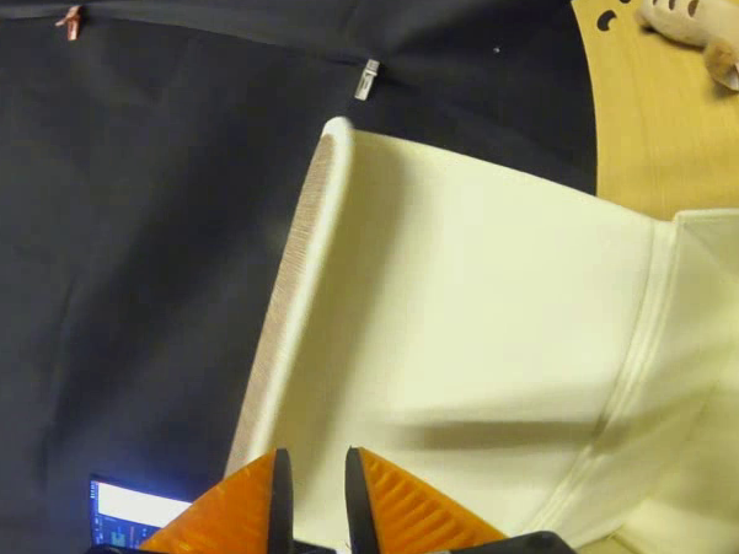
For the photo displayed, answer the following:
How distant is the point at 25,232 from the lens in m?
0.603

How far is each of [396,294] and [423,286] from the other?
1.1 cm

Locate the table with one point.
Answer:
(687,152)

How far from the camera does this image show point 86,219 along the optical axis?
63.5 centimetres

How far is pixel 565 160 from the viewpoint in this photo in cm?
81.3

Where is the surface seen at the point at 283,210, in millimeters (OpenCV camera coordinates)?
(-153, -139, 706)

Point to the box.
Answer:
(503, 311)

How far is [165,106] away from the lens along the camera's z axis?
665mm

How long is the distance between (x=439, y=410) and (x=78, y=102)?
37.25 inches

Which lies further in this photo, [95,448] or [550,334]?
[95,448]

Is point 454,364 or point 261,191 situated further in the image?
point 261,191

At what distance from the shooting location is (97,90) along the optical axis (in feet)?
2.083

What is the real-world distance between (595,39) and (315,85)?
1.764 ft

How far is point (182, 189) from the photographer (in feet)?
2.208

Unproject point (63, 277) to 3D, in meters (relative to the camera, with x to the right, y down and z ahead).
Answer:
(-0.591, -0.006, 0.622)

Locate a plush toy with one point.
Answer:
(718, 41)

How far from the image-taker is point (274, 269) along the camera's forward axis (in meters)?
0.702

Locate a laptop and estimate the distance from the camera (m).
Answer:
(128, 514), 0.507 m

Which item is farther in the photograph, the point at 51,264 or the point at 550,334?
the point at 51,264

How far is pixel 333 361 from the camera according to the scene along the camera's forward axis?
0.149 m

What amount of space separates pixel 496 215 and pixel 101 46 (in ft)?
3.300
